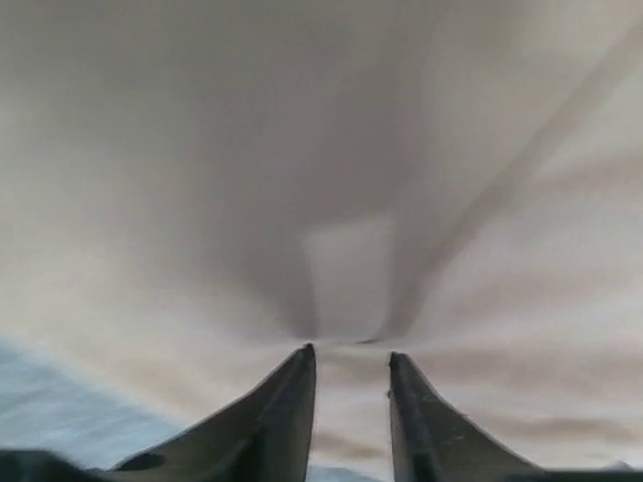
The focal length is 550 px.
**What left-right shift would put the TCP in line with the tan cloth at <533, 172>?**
0.047m right

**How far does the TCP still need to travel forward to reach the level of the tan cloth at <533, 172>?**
0.034m

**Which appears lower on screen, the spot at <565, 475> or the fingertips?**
the spot at <565, 475>

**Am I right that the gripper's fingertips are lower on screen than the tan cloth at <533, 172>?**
yes

